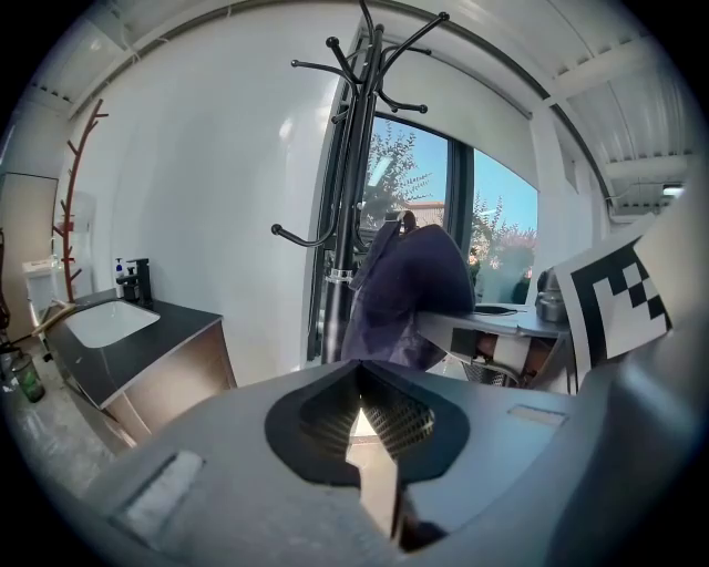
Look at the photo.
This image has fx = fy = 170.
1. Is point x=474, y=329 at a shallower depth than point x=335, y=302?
Yep.
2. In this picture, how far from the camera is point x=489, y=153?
Approx. 684 millimetres.
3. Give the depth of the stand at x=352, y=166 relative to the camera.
Approx. 249 millimetres.
